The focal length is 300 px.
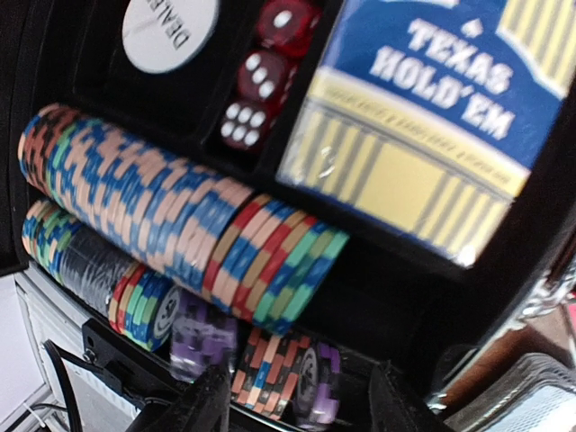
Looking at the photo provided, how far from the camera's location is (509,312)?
69 millimetres

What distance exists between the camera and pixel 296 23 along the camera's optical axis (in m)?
0.074

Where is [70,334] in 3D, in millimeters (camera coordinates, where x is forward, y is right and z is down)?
(198, -194, 94)

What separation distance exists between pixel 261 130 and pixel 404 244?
5.4 centimetres

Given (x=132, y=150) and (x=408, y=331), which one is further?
(x=408, y=331)

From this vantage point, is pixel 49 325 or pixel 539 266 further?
pixel 49 325

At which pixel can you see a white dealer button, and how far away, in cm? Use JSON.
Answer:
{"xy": [169, 31], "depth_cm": 9.3}

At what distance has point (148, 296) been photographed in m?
0.101

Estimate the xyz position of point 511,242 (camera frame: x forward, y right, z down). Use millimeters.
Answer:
(73, 63, 5)

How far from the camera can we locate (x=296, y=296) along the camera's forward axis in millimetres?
76

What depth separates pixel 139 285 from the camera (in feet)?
0.334

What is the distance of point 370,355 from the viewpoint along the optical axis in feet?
0.340

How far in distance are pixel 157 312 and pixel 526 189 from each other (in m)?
0.127

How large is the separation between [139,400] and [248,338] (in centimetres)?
16.1

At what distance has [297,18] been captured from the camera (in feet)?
0.241

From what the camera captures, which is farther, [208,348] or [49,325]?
[49,325]

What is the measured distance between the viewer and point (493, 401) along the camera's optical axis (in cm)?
10.3
